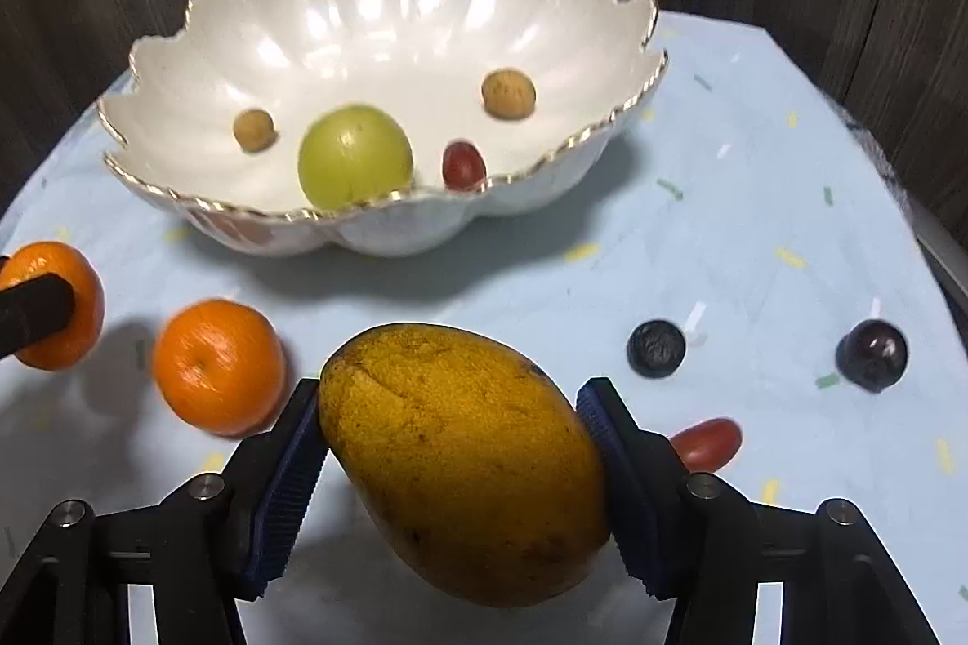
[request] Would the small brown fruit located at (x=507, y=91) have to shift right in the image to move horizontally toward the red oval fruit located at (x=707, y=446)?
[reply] Yes.
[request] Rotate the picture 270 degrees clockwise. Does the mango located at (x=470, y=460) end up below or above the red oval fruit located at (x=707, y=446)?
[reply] Below.
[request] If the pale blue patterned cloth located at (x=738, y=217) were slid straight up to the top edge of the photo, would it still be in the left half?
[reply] No.
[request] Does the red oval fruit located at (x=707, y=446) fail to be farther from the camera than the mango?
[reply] No.
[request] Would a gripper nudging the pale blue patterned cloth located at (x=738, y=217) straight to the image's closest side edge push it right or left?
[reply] Right.
